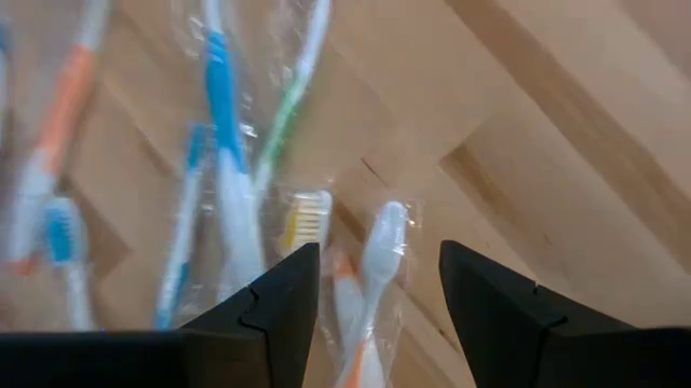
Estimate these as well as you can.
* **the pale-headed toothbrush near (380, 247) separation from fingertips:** 3.4 centimetres
